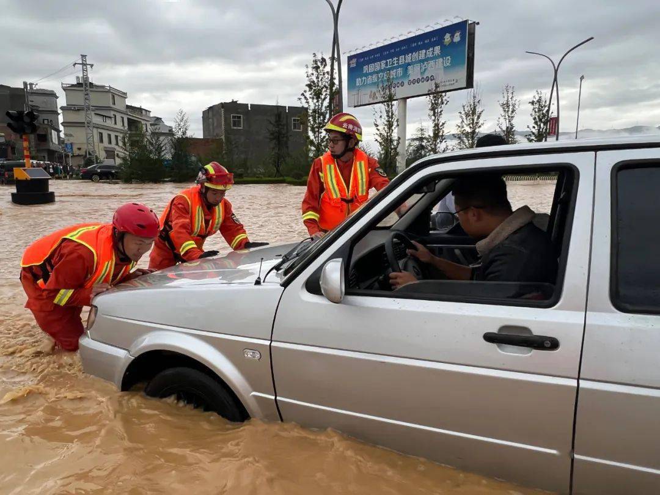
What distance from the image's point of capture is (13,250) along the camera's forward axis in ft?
29.2

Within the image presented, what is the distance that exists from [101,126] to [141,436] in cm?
8021

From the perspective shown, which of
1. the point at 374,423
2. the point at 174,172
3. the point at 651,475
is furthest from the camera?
the point at 174,172

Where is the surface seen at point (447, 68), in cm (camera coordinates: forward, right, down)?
(2516, 623, -955)

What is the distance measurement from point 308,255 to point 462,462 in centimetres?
109

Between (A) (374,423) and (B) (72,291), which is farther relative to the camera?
(B) (72,291)

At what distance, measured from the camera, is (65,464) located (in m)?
2.41

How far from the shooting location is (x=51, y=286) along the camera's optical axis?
341 cm

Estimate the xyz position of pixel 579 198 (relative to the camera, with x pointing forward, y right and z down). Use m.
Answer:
(1.73, 0.92, -0.18)

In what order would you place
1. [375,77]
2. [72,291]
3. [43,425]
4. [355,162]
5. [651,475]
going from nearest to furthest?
[651,475]
[43,425]
[72,291]
[355,162]
[375,77]

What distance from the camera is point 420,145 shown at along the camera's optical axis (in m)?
21.8

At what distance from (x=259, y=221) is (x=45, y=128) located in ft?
218

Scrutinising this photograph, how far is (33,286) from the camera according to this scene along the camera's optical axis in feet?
12.0

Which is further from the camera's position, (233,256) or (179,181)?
(179,181)

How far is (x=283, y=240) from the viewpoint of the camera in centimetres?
981

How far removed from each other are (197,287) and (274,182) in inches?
1299

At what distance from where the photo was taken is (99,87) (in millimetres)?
75000

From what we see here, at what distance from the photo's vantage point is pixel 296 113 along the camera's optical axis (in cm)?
5412

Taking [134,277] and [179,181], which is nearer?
[134,277]

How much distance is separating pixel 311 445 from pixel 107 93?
85013 millimetres

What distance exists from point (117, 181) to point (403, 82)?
2437cm

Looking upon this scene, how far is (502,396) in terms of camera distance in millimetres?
1752

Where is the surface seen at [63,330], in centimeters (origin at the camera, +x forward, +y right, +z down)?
(381, -215, 67)
